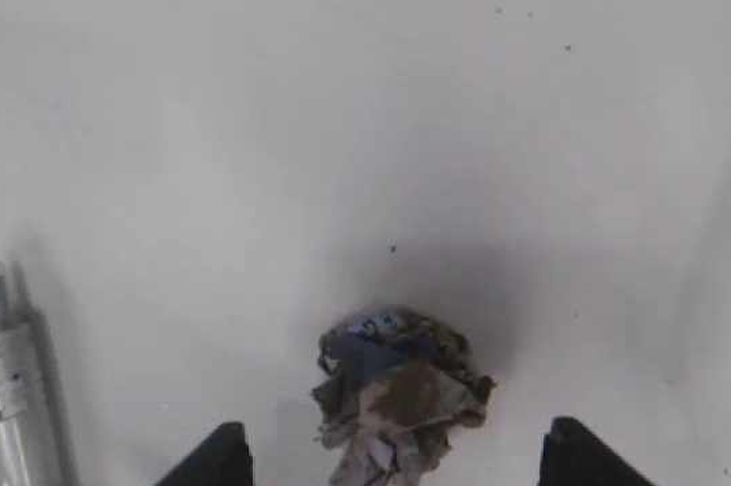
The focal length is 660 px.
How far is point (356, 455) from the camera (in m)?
0.126
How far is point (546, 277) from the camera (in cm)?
14.0
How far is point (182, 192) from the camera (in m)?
0.135
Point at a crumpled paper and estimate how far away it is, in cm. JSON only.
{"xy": [397, 409], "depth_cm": 12.3}
